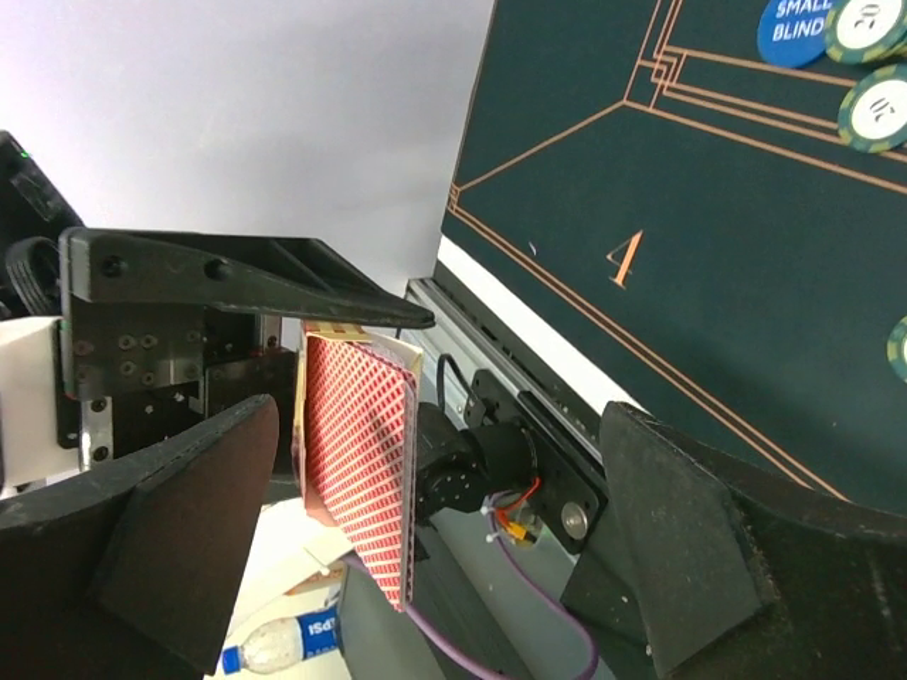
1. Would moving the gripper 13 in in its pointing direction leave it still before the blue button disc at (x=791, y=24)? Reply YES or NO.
NO
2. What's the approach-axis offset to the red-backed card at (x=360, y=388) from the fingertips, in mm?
11 mm
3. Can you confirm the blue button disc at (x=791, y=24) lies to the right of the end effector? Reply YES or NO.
YES
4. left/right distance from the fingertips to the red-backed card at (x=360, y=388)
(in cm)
left: 2.3 cm
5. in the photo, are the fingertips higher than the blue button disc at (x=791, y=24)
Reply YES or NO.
NO
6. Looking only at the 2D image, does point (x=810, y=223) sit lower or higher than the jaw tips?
higher
